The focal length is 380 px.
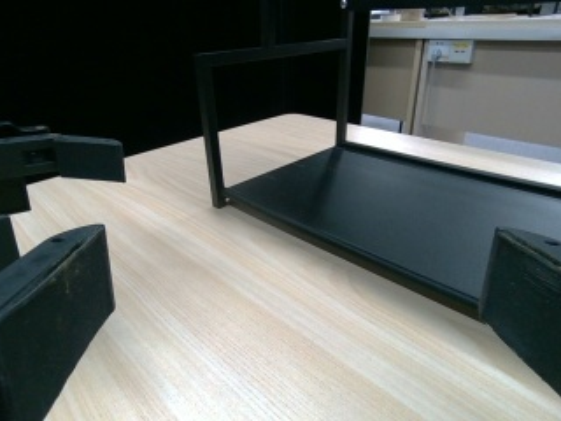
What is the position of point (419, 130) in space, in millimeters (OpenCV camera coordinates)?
(620, -357, 1736)

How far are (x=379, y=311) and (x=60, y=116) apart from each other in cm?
122.5

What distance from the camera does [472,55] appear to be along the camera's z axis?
1474 millimetres

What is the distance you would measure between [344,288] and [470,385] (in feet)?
0.297

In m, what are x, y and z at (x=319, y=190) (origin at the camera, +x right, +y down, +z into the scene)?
(0.038, -0.019, 0.371)

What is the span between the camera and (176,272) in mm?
275

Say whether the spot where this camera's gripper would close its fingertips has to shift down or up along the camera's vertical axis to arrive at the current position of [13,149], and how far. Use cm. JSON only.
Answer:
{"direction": "up", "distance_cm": 3.6}

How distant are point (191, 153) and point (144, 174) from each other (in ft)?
0.270

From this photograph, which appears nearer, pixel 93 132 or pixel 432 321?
pixel 432 321

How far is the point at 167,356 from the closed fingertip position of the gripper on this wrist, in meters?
0.135

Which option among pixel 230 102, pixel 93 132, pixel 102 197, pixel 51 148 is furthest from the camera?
pixel 230 102

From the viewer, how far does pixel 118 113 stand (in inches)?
50.26

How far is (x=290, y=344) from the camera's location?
214mm

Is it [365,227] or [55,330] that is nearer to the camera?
[55,330]

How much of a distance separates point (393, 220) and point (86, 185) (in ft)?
1.109

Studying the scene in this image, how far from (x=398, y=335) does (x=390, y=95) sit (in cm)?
168.0

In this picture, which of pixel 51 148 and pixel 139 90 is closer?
pixel 51 148

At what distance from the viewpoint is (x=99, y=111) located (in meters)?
1.225

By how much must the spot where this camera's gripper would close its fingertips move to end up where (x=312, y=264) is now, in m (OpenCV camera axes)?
(0.021, 0.033, 0.172)

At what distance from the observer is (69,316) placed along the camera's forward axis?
0.072 metres

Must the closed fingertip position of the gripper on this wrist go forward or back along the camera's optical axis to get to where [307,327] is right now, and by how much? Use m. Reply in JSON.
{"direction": "forward", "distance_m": 0.113}

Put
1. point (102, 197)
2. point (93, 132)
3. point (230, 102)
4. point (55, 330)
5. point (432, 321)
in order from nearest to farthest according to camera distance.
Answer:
1. point (55, 330)
2. point (432, 321)
3. point (102, 197)
4. point (93, 132)
5. point (230, 102)

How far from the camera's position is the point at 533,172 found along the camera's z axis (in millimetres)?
426

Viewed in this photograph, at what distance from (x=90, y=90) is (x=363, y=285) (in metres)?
1.216

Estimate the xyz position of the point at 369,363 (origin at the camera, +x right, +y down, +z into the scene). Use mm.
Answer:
(46, 80, 201)

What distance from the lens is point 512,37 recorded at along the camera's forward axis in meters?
1.343

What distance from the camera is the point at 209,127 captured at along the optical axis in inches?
12.67
